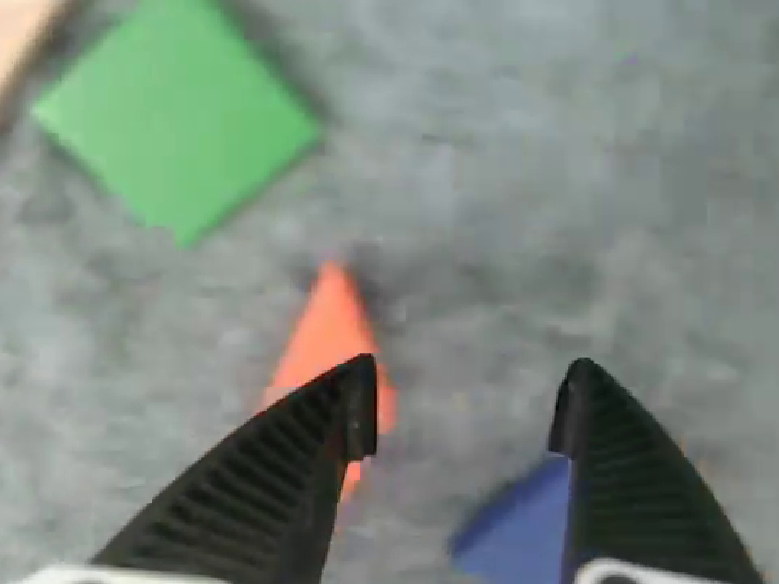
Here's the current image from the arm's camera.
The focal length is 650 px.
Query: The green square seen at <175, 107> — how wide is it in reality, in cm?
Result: 3.8 cm.
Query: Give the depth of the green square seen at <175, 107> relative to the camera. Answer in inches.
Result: 4.5 in.
